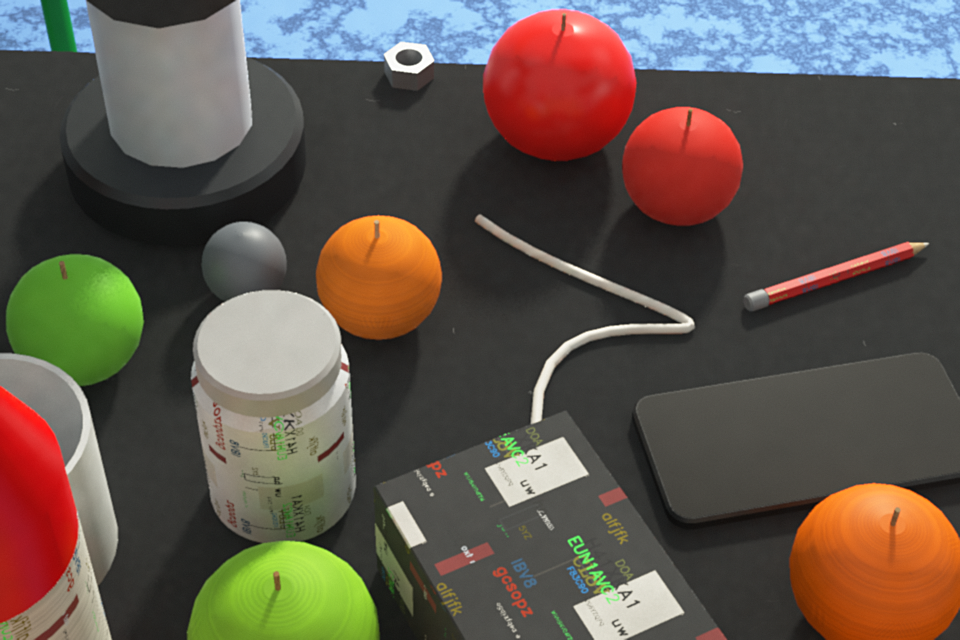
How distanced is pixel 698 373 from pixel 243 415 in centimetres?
25.1

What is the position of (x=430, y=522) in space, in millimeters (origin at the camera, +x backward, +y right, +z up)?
(-710, -21, -84)

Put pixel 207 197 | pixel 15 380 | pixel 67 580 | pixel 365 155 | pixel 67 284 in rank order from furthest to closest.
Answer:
pixel 365 155, pixel 207 197, pixel 67 284, pixel 15 380, pixel 67 580

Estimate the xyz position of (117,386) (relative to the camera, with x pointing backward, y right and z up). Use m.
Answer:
(-0.839, -0.179, -0.033)

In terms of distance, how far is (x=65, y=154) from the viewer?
90.3cm

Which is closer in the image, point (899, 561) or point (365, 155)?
point (899, 561)

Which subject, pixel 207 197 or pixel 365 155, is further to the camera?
pixel 365 155

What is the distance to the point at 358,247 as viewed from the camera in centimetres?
82.7

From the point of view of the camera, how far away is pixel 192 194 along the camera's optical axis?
0.880 meters

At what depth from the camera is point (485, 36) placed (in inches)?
90.33

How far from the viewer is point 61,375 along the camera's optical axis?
2.410 ft

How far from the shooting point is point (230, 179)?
88.9cm

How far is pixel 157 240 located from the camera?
896mm

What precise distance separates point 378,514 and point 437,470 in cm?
3.2

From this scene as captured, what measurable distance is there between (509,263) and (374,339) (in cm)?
8.8

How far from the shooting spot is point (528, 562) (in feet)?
2.289

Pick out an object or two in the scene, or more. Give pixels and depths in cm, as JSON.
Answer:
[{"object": "phone", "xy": [799, 438], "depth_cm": 81.4}]
